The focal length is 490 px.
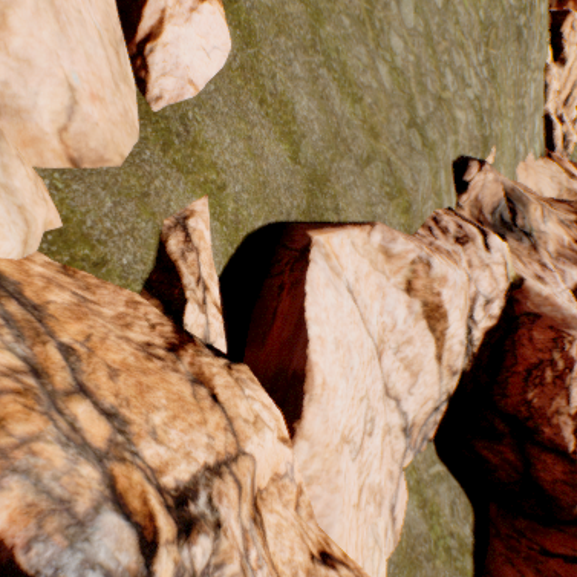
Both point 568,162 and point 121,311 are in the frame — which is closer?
point 121,311

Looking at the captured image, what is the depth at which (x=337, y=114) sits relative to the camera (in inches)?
485

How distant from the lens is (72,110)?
6.55 meters

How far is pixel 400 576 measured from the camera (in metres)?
11.8

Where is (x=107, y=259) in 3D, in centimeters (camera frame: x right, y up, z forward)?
(-255, 40, 659)

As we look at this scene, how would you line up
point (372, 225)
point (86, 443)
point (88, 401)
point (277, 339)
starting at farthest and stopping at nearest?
point (372, 225), point (277, 339), point (88, 401), point (86, 443)

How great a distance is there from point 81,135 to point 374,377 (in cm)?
742

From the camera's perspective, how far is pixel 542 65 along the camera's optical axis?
31.9m

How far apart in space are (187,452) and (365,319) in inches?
266

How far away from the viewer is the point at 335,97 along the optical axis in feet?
40.8

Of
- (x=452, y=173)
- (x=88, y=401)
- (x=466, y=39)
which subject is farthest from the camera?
(x=466, y=39)

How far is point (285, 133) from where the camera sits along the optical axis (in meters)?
10.7

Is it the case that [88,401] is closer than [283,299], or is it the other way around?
[88,401]

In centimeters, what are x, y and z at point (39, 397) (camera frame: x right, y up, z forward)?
(-179, -78, 323)

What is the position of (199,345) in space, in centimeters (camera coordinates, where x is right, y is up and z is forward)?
(-120, -76, 634)

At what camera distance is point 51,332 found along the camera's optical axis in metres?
4.04

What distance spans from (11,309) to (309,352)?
492cm

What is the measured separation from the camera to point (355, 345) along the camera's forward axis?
31.7 ft

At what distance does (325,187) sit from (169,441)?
8171mm

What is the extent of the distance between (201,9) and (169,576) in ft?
30.9

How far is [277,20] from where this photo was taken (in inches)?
451

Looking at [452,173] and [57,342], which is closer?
[57,342]

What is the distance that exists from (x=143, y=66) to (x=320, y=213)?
15.3ft
